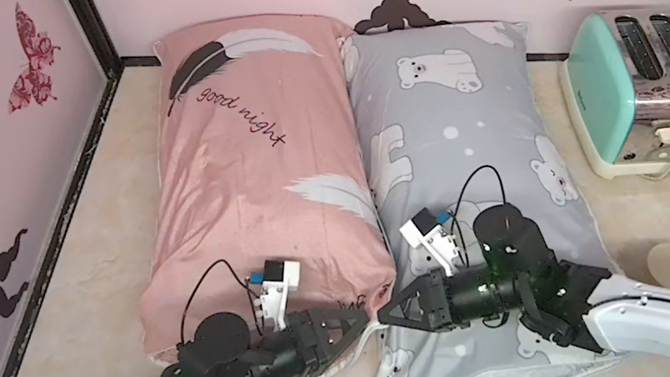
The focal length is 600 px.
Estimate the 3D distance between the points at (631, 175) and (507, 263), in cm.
48.3
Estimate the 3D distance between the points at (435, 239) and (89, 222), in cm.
60.5
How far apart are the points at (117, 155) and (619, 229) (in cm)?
88.0
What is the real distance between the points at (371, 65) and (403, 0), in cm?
19.8
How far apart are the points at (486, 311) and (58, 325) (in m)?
0.637
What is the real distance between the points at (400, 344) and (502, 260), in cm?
24.8
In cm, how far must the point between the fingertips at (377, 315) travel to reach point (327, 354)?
8.6
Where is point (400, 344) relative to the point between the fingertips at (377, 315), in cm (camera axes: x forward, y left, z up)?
6.9, -3.1, -6.2
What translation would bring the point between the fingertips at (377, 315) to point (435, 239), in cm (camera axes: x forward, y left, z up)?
0.3, -7.2, 9.4
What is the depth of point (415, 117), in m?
0.978
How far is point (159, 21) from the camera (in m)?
1.209
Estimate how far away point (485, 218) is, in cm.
68.2
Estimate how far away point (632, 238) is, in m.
0.986
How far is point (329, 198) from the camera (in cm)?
86.7
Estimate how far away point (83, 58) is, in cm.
119.2
